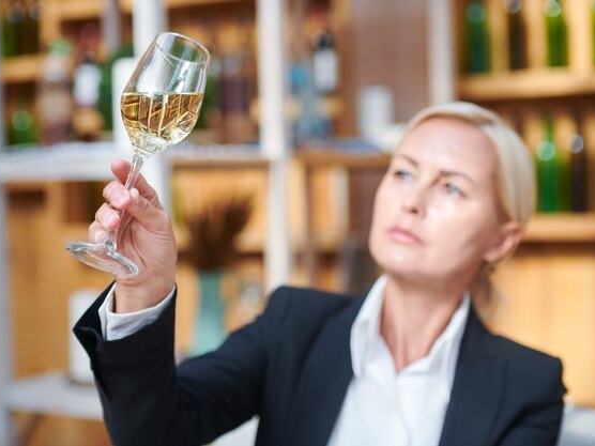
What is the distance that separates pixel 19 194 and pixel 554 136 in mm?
1994

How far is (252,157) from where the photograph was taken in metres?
1.81

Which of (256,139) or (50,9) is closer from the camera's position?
(256,139)

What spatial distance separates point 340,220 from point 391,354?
149cm

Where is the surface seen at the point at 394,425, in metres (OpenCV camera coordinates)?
(0.14, 0.30, 1.23)

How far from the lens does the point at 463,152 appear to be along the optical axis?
1317 millimetres

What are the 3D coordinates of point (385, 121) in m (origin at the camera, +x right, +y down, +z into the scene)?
(0.25, -0.29, 2.43)

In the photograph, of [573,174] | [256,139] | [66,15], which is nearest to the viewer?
[256,139]

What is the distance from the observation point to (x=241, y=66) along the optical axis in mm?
2431

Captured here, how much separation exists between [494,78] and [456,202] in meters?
1.42

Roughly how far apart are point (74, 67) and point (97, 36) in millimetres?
300

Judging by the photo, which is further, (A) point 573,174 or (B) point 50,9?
(B) point 50,9

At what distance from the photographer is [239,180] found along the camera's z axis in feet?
9.79

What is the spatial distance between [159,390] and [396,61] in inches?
73.4

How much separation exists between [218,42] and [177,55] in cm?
220

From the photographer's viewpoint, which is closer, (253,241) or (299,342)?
(299,342)

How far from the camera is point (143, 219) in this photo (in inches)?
34.1

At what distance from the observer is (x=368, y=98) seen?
7.96 ft

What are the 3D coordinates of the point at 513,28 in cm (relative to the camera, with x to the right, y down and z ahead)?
(67, -61, 264)

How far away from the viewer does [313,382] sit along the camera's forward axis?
1.26 metres

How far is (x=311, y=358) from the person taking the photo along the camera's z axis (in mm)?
1284

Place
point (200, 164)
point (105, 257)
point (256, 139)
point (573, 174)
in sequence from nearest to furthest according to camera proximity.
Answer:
point (105, 257) < point (200, 164) < point (256, 139) < point (573, 174)

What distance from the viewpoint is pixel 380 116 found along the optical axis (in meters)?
2.40
